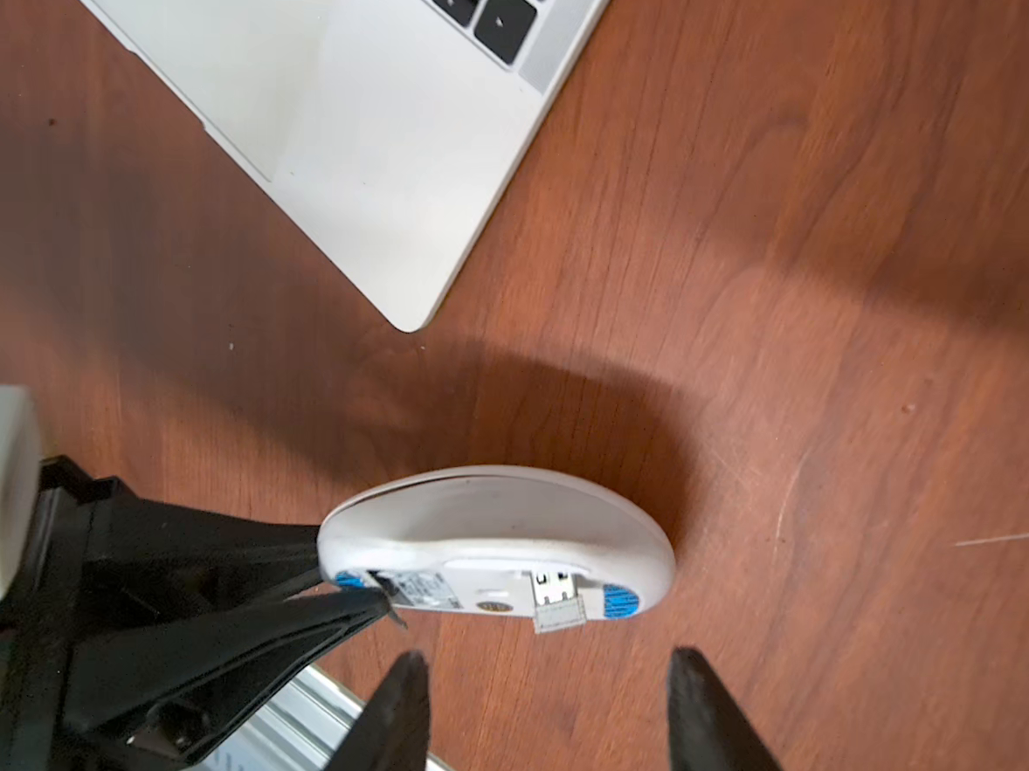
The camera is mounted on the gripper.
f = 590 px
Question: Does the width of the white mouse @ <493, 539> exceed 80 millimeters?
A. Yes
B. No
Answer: B. No

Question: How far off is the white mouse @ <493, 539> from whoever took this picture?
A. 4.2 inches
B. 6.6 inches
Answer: B. 6.6 inches

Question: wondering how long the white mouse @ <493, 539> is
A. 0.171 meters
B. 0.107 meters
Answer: B. 0.107 meters

